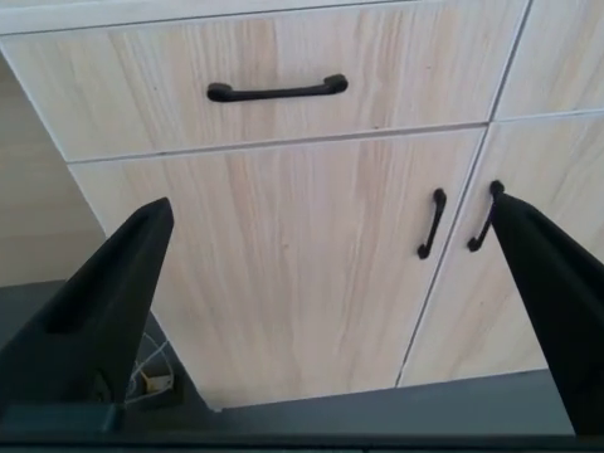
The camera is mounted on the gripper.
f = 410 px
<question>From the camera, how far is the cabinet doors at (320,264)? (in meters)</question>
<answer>~0.661 m</answer>
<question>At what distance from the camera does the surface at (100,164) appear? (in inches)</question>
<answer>~17.4 in</answer>
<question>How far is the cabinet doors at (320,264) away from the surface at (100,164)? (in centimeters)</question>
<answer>~35.3 cm</answer>
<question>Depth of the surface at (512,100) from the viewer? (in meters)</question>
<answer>~0.456 m</answer>
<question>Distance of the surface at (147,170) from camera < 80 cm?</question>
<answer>yes</answer>
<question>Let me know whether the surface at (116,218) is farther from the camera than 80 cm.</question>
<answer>no</answer>
